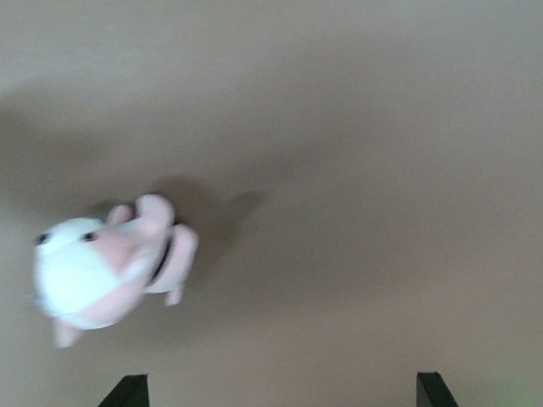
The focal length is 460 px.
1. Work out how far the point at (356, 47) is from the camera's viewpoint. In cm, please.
45.1 centimetres
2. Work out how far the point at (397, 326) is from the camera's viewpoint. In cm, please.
58.2 centimetres
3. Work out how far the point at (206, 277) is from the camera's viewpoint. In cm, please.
61.6 centimetres
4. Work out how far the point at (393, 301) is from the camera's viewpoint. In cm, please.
56.8 centimetres
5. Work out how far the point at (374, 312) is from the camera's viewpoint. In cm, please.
58.2 centimetres
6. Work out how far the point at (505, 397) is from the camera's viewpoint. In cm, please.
59.3 centimetres
